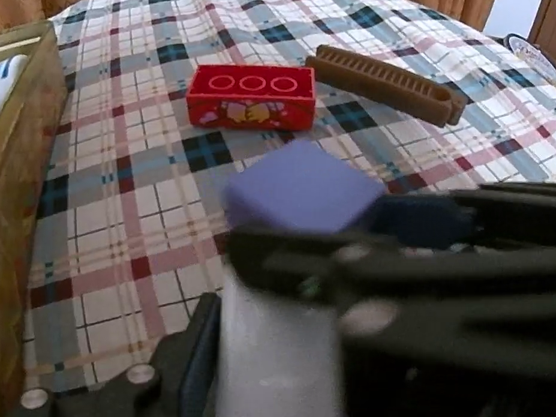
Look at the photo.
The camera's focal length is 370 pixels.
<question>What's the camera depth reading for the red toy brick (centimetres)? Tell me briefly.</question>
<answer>It's 16.8 cm away.</answer>
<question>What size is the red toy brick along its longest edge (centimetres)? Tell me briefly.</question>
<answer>6.2 cm.</answer>
